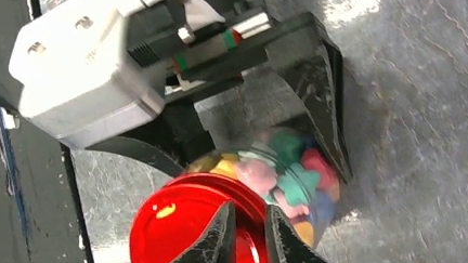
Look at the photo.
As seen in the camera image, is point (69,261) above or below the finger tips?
below

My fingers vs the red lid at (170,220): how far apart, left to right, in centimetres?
left by 3.2 cm

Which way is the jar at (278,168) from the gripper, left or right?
right

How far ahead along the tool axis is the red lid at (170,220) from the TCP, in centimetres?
1.0 cm

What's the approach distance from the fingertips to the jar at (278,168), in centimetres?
6.4 cm

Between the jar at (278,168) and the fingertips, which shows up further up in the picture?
the jar at (278,168)

